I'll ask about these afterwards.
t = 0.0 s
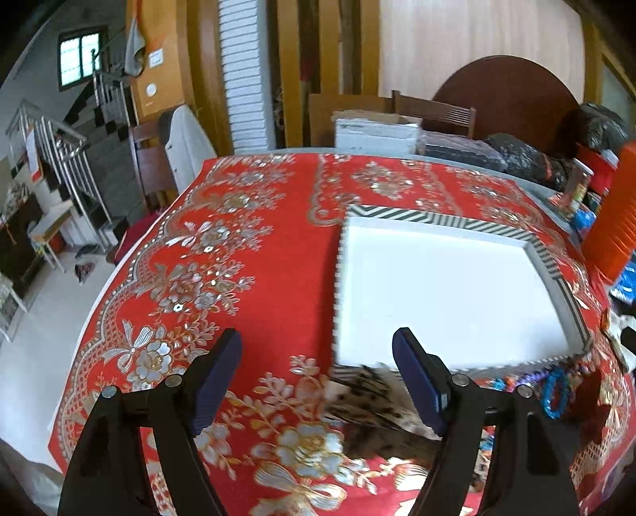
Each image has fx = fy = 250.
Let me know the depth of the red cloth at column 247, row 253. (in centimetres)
31.6

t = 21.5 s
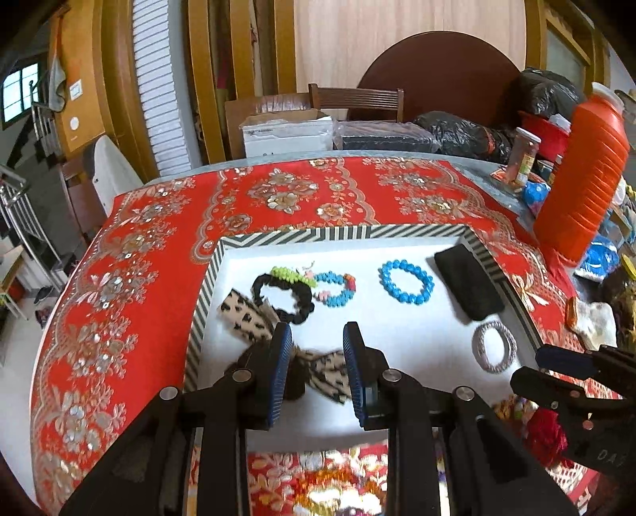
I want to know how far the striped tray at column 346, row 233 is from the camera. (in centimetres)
28.9

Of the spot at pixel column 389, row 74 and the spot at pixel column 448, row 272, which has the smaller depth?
spot at pixel column 448, row 272

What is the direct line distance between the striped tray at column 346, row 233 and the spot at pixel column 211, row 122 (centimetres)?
95.7

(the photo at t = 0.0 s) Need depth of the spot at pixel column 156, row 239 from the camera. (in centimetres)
35.2

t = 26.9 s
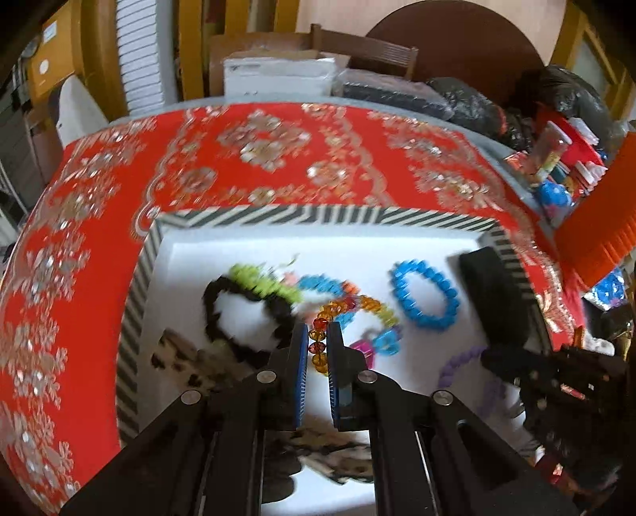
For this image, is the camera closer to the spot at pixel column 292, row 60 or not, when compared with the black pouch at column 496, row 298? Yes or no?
no

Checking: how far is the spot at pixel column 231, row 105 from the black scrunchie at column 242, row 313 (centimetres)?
37.3

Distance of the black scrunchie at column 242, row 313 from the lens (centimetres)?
16.2

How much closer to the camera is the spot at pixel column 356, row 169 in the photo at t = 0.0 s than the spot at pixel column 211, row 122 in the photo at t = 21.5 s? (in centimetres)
34.3

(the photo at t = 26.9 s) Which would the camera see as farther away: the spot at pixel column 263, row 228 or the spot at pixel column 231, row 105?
spot at pixel column 231, row 105

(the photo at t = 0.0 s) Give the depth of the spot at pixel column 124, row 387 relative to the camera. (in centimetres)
17.3

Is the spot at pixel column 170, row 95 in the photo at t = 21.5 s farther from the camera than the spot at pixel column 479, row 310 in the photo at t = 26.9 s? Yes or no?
yes

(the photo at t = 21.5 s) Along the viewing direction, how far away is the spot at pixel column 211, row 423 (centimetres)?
5.5

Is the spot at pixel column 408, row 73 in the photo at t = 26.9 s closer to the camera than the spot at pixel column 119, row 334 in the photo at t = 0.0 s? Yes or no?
no

